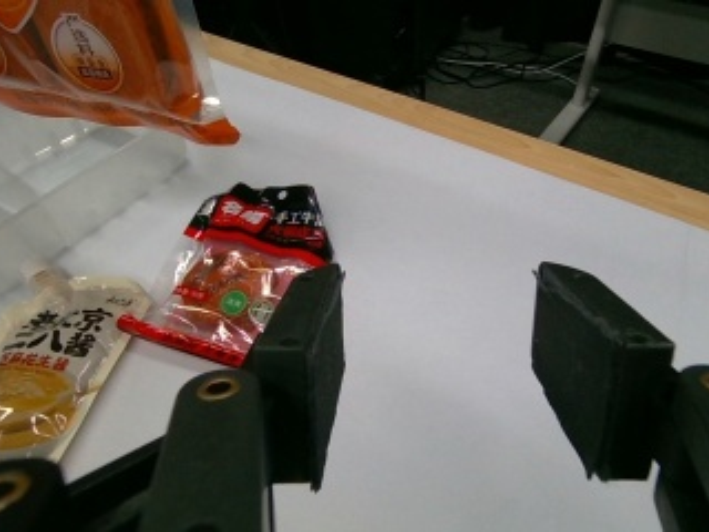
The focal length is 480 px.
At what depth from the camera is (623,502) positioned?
241 mm

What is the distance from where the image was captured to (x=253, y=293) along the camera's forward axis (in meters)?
0.328

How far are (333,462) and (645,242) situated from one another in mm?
284

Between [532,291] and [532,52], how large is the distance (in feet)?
6.561

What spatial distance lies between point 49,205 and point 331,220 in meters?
0.201

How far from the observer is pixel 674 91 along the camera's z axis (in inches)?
68.15

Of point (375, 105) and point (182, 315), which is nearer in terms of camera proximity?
point (182, 315)

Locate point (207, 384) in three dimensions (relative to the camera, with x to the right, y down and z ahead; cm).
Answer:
(-2.0, 1.7, 7.0)

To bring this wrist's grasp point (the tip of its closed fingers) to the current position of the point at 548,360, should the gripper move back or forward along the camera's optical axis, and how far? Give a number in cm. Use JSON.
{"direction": "back", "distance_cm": 2.3}

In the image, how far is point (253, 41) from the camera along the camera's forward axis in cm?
160.6

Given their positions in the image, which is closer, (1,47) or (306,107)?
(1,47)

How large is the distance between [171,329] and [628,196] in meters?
0.388

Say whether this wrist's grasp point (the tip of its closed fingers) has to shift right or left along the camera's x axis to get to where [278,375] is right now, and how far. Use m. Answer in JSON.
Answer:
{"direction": "left", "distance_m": 0.030}

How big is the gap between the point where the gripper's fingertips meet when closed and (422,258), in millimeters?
255

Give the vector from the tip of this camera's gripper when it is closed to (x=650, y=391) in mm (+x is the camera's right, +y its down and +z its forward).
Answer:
(24, 12, -45)

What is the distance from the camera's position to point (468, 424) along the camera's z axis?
0.276 m

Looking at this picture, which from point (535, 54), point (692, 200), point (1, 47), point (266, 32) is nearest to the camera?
point (1, 47)

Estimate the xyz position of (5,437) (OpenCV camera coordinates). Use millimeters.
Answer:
(-191, 95, 283)

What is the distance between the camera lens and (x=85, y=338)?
12.55 inches

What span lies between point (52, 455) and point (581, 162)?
0.465m

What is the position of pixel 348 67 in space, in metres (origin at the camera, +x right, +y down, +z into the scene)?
(-0.017, -0.754, 1.836)

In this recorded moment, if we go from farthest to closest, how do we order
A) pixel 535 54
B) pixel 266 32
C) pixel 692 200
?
pixel 535 54 → pixel 266 32 → pixel 692 200

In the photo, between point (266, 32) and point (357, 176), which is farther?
point (266, 32)

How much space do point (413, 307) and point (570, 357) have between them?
0.255 meters

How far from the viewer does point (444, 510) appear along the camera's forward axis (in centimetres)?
24.7

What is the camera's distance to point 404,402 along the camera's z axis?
11.37 inches

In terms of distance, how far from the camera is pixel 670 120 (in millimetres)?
1614
